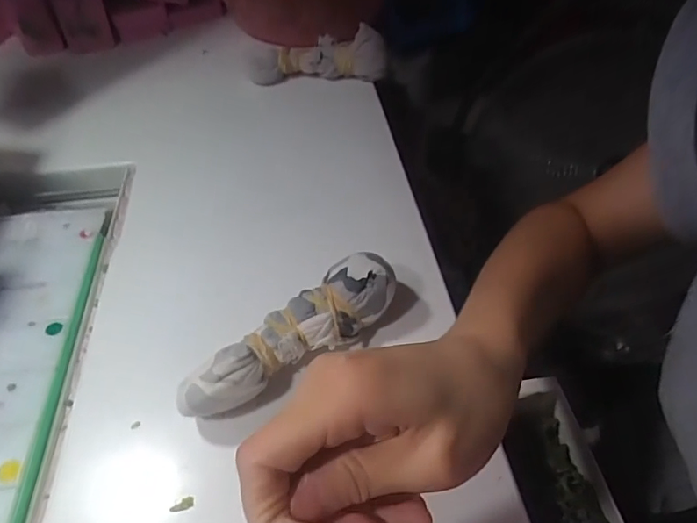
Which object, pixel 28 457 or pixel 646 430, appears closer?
pixel 28 457

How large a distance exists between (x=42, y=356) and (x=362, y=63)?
0.399 m

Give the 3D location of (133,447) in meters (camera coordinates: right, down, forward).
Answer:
(-0.334, 0.290, 0.779)

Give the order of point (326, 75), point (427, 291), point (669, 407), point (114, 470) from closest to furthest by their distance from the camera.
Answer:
point (669, 407)
point (427, 291)
point (326, 75)
point (114, 470)

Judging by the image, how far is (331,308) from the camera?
31.7 cm

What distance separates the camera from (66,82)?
2.037 ft

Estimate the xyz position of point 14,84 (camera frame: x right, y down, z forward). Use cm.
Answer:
(-41.6, -22.0, 62.3)

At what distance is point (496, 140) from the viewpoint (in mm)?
1009

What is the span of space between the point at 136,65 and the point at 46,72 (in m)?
0.105

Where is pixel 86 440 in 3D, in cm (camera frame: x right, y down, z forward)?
(-38.9, 26.6, 74.2)

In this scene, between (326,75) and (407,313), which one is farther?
(326,75)

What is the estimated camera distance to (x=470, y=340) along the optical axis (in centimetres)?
20.1

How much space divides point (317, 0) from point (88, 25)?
1.011 feet

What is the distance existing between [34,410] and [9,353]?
51 mm

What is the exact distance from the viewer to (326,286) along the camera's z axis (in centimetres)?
32.4

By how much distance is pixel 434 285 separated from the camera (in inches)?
14.47

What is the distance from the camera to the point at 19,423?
0.971 ft

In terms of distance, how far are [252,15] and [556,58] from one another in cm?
57.8

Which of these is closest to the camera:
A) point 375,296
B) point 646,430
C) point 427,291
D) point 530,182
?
point 375,296

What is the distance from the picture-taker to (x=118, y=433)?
770 millimetres

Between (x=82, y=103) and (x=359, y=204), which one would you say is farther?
(x=359, y=204)

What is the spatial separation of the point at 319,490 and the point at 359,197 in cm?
60.0

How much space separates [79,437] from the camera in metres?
0.741
